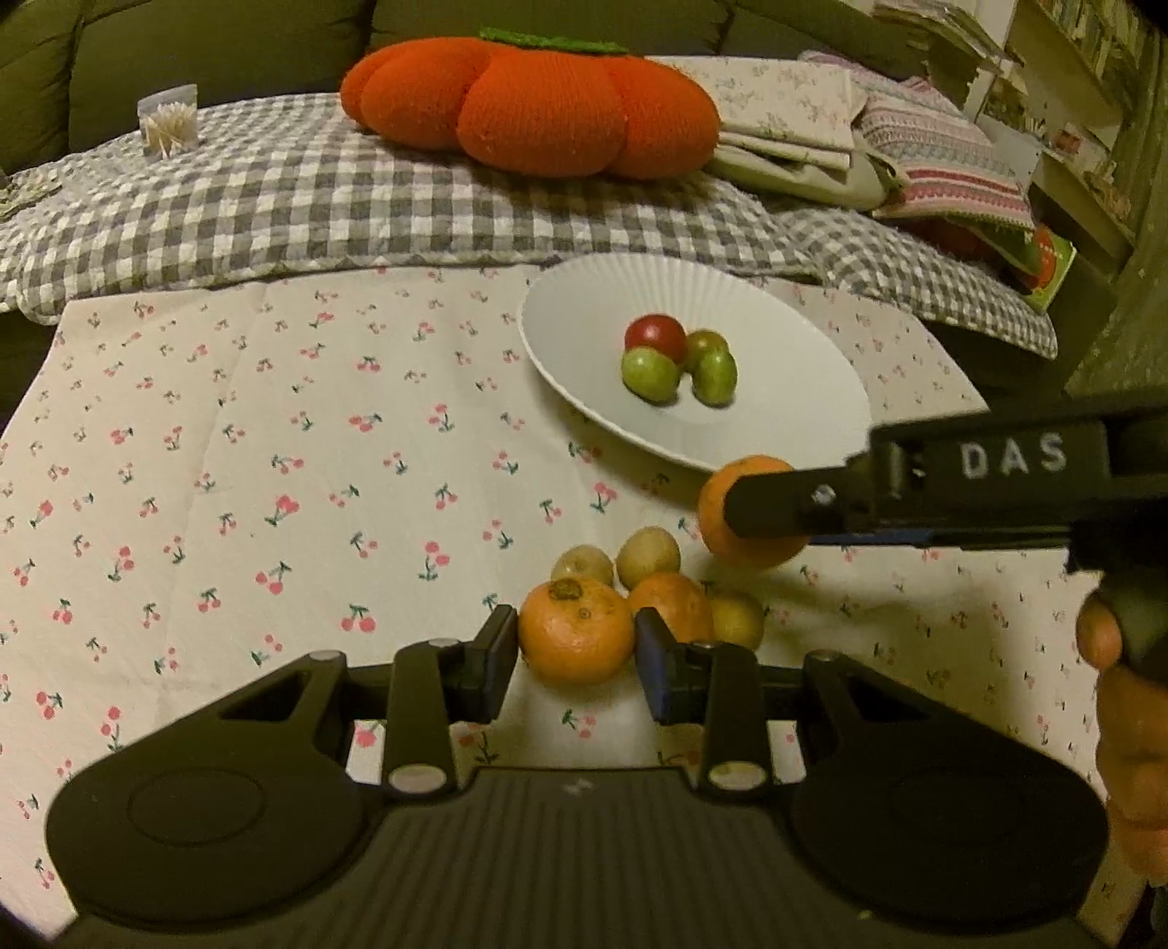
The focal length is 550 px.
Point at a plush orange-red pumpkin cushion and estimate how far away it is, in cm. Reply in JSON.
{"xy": [541, 113], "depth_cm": 32.7}
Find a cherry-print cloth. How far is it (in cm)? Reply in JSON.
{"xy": [245, 479], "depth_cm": 22.9}
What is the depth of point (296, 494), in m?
0.231
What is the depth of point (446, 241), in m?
0.361
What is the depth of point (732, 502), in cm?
15.0
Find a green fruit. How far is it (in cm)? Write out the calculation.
Location: (650, 374)
Edge pixels: (621, 360), (677, 388)
Size in pixels = √((677 − 621)² + (388 − 360)²) = 63 px
Real size ≈ 3.5 cm
Distance = focal length × real size / size in pixels = 550 × 3.5 / 63 = 30.6 cm
